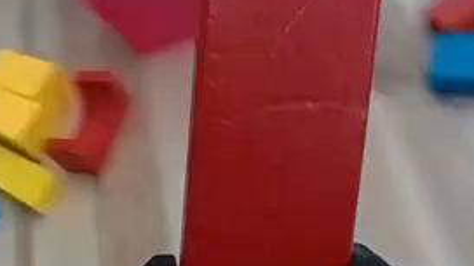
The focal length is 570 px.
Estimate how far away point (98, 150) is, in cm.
34.7
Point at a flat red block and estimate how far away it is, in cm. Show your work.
Location: (284, 94)
Endpoints: (194, 104), (366, 119)
Size in the image = √((366 - 194)² + (119 - 104)²) = 173 px
Physical size ≈ 2.6 cm
Distance = focal length × physical size / size in the image = 570 × 2.6 / 173 = 8.6 cm
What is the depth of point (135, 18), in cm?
36.0
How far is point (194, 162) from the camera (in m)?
0.09
